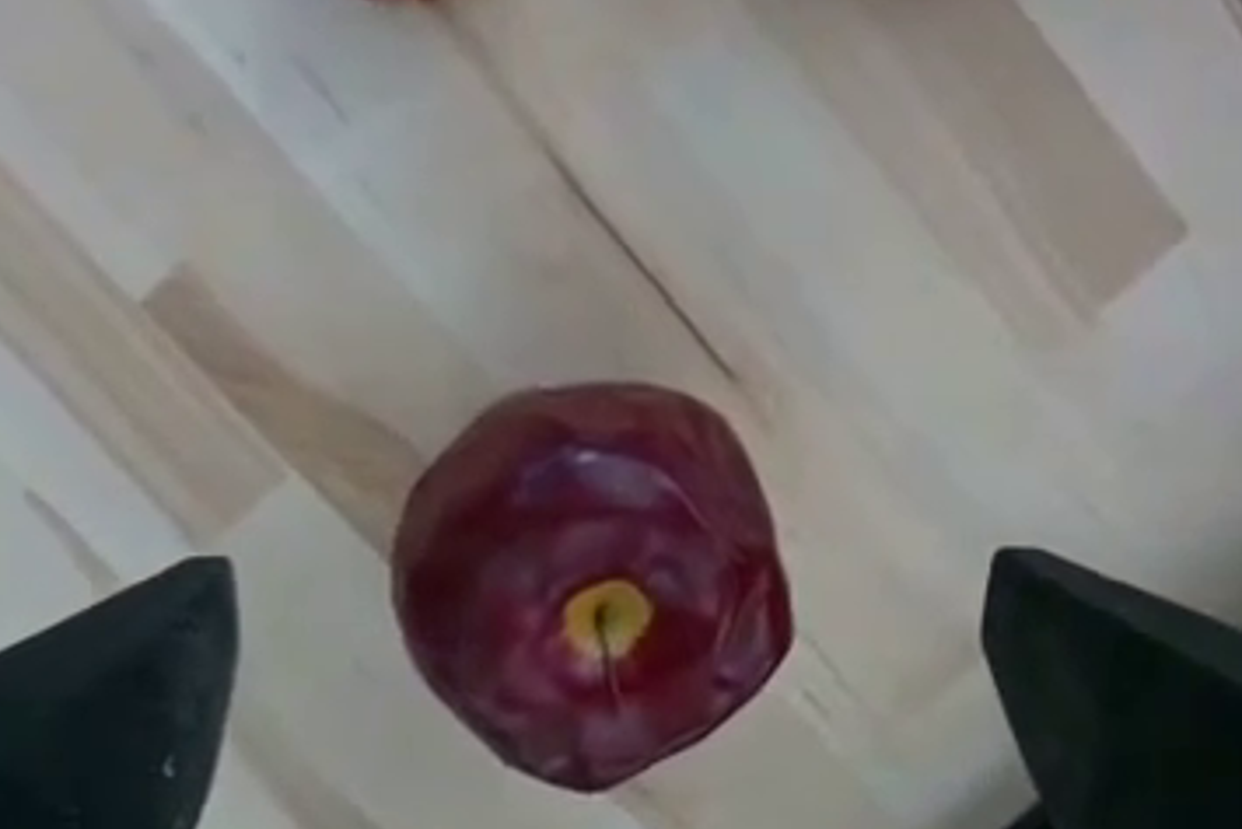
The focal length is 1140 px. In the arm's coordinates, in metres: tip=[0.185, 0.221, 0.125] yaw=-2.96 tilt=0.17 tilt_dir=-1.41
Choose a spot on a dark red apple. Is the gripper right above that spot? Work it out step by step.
Dark red apple: pixel (593, 582)
Spot straight below the gripper: (602, 464)
Offset right in the picture ≈ -0.001 m
Offset up in the picture ≈ -0.018 m
Picture right, in the arm's axes = (cos(yaw), sin(yaw)) = (cos(-2.96), sin(-2.96)) = (-0.984, -0.181)
Picture up, in the arm's axes = (-sin(yaw), cos(yaw)) = (0.181, -0.984)
Move = offset right × picture right + offset up × picture up = -0.001 × (-0.984, -0.181) + (-0.018) × (0.181, -0.984) = (-0.002, 0.018) m
Target = tip + move = (0.185, 0.221) + (-0.002, 0.018) = (0.183, 0.239) m
Distance to move = √((-0.002)² + 0.018²) = 0.018 m
Lined up (within 0.02 m)? 0.018 < 0.02, so yes
